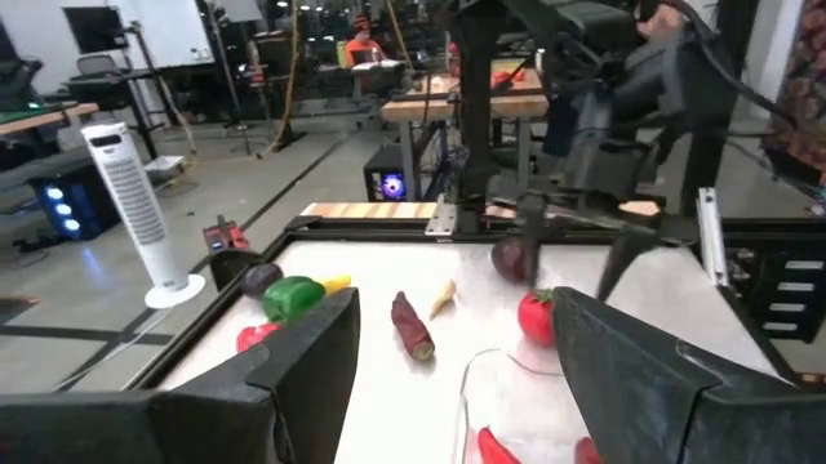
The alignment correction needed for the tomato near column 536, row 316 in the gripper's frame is 0.14 m to the right and 0.21 m down.
